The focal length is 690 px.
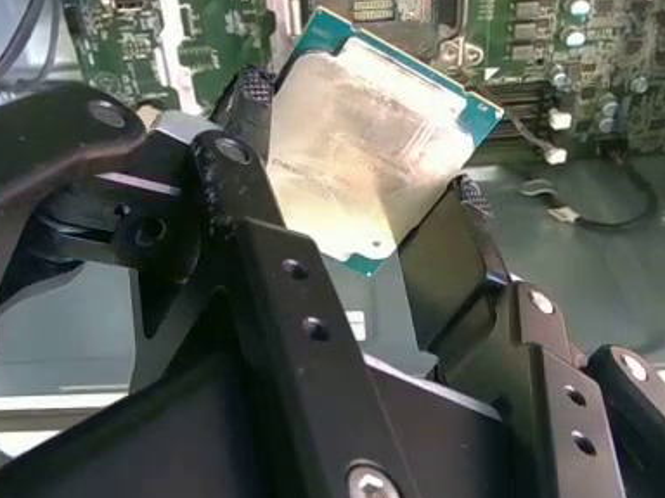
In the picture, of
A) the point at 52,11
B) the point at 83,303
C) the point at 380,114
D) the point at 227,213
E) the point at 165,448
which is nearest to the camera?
the point at 165,448

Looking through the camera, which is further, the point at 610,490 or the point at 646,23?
the point at 646,23

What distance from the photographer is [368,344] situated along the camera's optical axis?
27.6cm

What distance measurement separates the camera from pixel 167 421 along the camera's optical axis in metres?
0.067

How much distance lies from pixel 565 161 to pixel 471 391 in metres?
0.281

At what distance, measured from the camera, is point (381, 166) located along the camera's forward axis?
0.476ft

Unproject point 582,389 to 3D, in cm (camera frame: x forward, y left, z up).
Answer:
(9.8, -3.5, -1.9)

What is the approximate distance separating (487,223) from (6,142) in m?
0.092

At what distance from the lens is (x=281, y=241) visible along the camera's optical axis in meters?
0.091

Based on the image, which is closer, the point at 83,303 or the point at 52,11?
the point at 83,303

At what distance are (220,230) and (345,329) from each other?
0.023 m

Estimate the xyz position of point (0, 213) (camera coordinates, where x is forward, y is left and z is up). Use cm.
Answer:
(7.8, 3.9, 0.4)

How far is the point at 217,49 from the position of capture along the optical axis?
12.59 inches

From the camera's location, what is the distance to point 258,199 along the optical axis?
10.1cm

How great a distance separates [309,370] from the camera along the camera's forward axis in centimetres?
7.2

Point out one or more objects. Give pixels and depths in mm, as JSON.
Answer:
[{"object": "cpu", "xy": [369, 161], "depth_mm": 144}]

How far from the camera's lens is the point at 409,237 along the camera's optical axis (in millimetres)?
156

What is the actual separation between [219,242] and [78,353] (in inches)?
7.90
